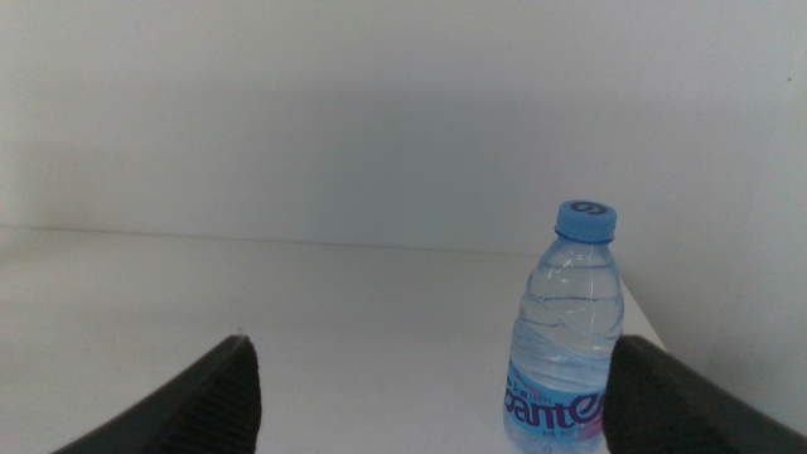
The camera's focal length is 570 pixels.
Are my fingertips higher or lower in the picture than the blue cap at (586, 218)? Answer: Lower.
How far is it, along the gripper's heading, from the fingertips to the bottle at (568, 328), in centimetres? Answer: Approx. 18.6cm.
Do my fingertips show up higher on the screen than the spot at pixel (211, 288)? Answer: No.
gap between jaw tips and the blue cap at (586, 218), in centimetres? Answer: Approx. 21.6cm.
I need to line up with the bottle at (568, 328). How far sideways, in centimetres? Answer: Right 8.7cm.
